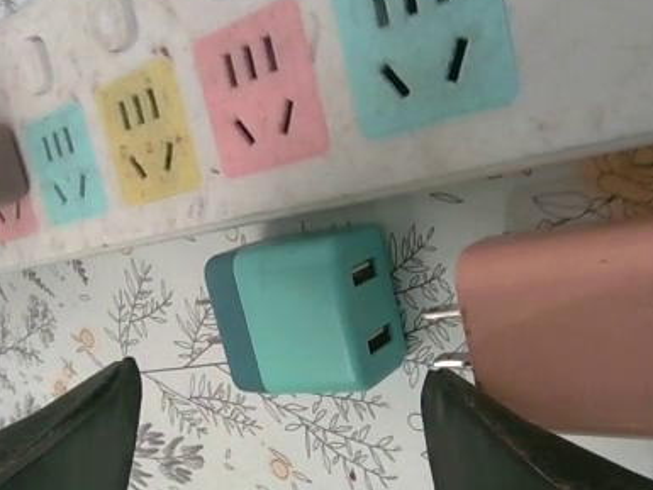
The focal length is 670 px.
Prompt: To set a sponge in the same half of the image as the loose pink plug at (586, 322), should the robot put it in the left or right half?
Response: Right

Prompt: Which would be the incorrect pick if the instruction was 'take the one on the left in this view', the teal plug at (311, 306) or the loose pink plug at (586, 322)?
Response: The loose pink plug

